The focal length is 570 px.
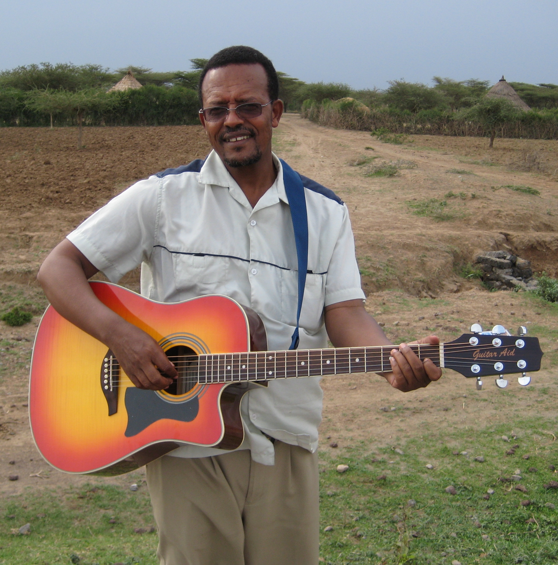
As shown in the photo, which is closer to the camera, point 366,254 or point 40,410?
point 40,410

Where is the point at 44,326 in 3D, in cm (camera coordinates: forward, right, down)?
(233, -95, 18)

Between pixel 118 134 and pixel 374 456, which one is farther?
pixel 118 134

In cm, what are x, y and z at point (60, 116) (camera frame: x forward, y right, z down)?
(2642, -1006, -765)

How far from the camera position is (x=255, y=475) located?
2.11 m

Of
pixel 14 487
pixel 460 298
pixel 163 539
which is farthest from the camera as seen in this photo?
pixel 460 298

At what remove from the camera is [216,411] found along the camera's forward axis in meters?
2.09

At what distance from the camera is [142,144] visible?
1970cm

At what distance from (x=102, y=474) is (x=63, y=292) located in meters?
0.75

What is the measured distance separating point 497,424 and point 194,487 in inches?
122

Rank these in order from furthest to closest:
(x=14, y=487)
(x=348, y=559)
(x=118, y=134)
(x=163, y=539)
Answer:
(x=118, y=134), (x=14, y=487), (x=348, y=559), (x=163, y=539)

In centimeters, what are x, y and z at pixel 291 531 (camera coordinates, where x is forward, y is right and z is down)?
(216, 5, 94)

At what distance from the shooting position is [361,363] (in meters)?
2.07

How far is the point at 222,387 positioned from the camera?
213cm

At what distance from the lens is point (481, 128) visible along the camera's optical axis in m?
24.0

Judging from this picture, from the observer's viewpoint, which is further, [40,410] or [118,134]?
[118,134]

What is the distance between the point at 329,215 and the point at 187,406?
36.8 inches

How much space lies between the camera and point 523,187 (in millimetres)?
13047

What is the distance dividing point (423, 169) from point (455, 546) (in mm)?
12761

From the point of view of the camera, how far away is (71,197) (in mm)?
11117

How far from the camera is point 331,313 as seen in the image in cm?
229

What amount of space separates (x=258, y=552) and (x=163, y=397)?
67cm

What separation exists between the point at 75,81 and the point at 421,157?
26.5 metres
